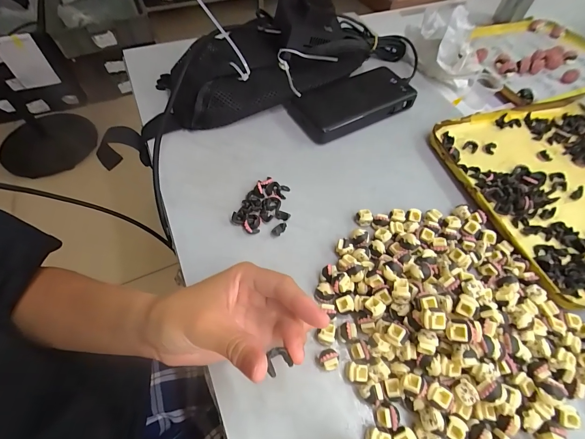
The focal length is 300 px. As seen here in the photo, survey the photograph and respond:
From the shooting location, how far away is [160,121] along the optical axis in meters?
0.36

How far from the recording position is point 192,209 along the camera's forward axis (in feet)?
1.00

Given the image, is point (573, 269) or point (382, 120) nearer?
point (573, 269)

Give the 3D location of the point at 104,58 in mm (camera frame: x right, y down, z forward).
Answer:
(-892, -761, 1402)

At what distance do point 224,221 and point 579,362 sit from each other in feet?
1.07

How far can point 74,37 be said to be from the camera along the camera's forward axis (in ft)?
4.34

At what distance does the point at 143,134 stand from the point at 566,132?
1.768 feet

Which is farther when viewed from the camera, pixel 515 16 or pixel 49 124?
pixel 49 124

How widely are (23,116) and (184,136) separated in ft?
4.82

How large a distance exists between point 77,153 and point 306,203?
160.5cm

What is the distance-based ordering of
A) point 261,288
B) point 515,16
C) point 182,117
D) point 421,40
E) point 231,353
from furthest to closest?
point 515,16 → point 421,40 → point 182,117 → point 261,288 → point 231,353

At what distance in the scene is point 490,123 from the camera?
0.39 metres

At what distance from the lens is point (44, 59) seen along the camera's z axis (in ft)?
4.29

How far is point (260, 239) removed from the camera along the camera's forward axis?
29.0cm

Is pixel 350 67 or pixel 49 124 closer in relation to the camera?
pixel 350 67

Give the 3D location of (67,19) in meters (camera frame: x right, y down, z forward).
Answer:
(-1.026, -0.913, 1.354)

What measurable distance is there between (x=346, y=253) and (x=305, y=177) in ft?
0.33

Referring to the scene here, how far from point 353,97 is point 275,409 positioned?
344 mm

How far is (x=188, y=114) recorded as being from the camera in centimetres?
35.5

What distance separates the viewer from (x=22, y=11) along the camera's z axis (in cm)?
151.6

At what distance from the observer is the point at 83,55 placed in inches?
53.78

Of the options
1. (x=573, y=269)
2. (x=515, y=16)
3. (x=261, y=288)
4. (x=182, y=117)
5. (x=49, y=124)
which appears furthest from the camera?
(x=49, y=124)

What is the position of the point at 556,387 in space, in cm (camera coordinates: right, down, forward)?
(18.8, 12.0, 21.1)
